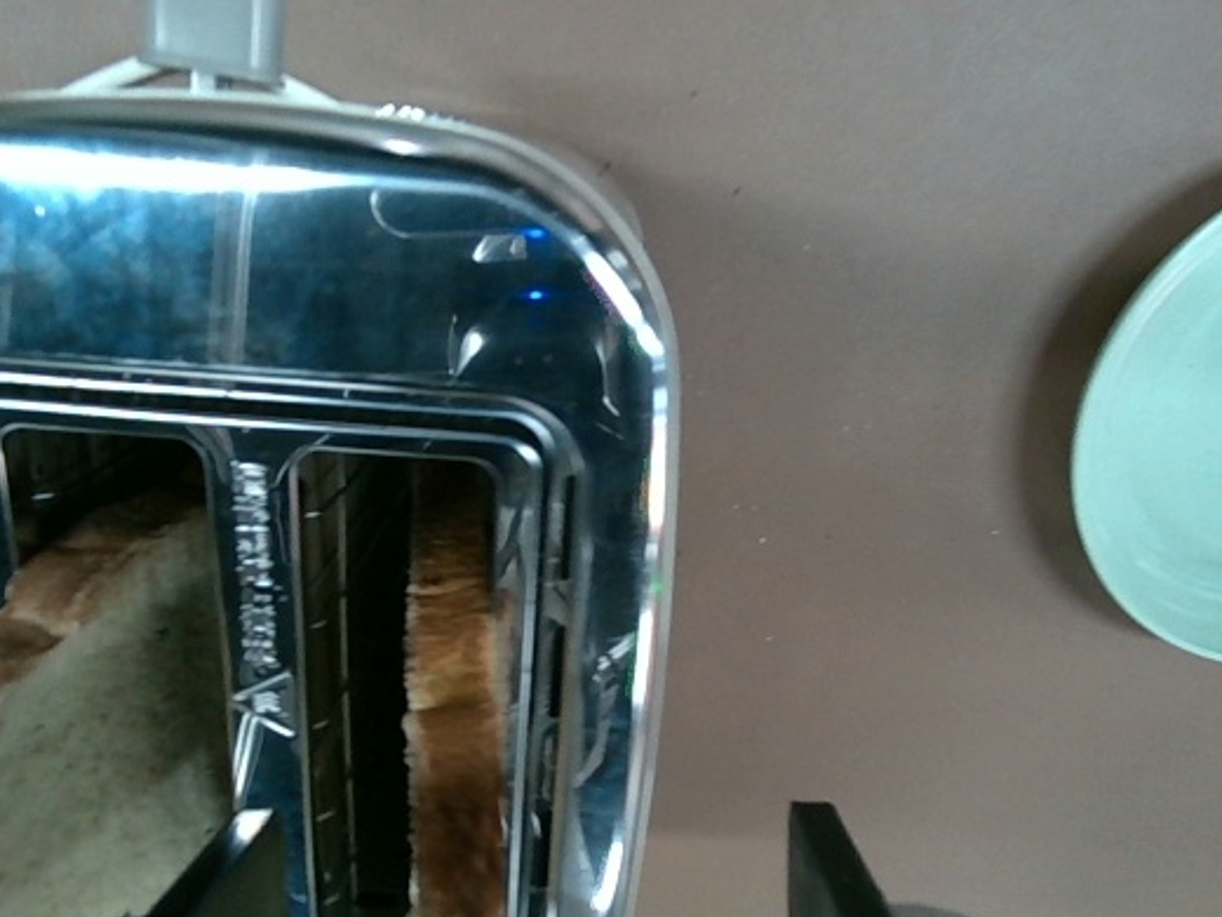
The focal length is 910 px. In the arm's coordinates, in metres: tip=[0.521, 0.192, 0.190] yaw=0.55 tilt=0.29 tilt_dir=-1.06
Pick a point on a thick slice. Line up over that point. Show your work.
Thick slice: pixel (52, 737)
Where the gripper would land: (546, 766)
Gap right in the picture ≈ -0.081 m
Gap up in the picture ≈ 0.025 m
Picture right, in the arm's axes = (cos(yaw), sin(yaw)) = (cos(0.55), sin(0.55)) = (0.853, 0.523)
Picture up, in the arm's axes = (-sin(yaw), cos(yaw)) = (-0.523, 0.853)
Move = gap right * picture right + gap up * picture up = -0.081 * (0.853, 0.523) + 0.025 * (-0.523, 0.853) = (-0.082, -0.021) m
Target = tip + move = (0.521, 0.192) + (-0.082, -0.021) = (0.439, 0.171) m
Distance to move = sqrt((-0.082)^2 + (-0.021)^2) = 0.085 m
Already lined up (within 0.02 m)? 0.085 >= 0.02, so no
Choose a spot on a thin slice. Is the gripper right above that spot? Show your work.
Thin slice: pixel (454, 762)
Where the gripper would land: (546, 766)
Gap right in the picture ≈ -0.014 m
Gap up in the picture ≈ 0.020 m
Picture right, in the arm's axes = (cos(yaw), sin(yaw)) = (cos(0.55), sin(0.55)) = (0.853, 0.523)
Picture up, in the arm's axes = (-sin(yaw), cos(yaw)) = (-0.523, 0.853)
Move = gap right * picture right + gap up * picture up = -0.014 * (0.853, 0.523) + 0.020 * (-0.523, 0.853) = (-0.022, 0.010) m
Target = tip + move = (0.521, 0.192) + (-0.022, 0.010) = (0.499, 0.202) m
Distance to move = sqrt((-0.022)^2 + 0.010^2) = 0.024 m
Lined up (within 0.02 m)? 0.024 >= 0.02, so no
